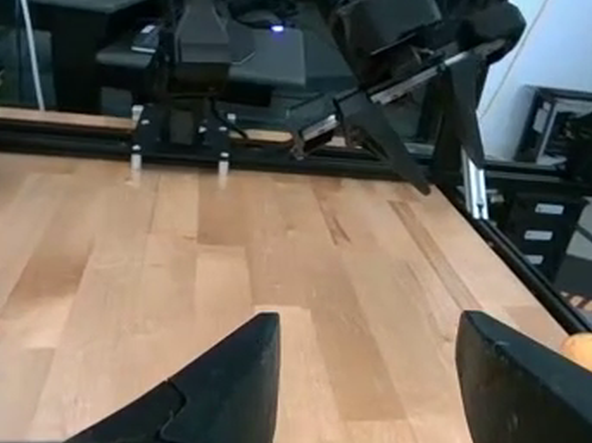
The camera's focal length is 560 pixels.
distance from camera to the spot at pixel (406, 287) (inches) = 20.4
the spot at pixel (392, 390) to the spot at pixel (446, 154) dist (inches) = 17.5
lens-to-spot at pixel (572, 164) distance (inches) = 32.5
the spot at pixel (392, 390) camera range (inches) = 15.3
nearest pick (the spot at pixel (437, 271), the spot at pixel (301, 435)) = spot at pixel (301, 435)
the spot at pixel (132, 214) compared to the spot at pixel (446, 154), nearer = spot at pixel (132, 214)
